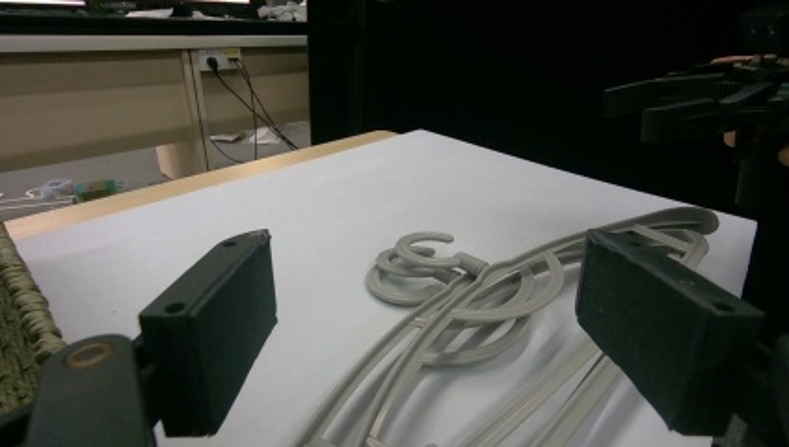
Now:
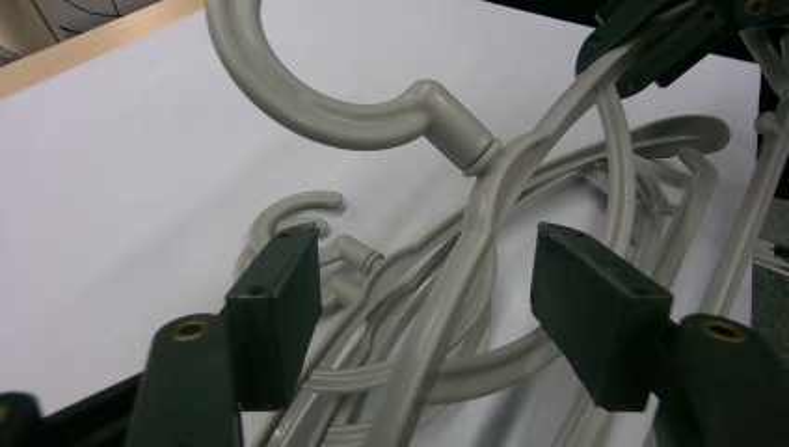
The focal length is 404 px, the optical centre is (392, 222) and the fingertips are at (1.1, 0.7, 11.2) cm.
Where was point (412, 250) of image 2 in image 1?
[508, 263]
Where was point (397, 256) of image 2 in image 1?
[497, 265]
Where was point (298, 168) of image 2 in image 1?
[418, 221]
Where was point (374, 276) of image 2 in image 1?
[484, 273]
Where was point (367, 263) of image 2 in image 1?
[479, 266]
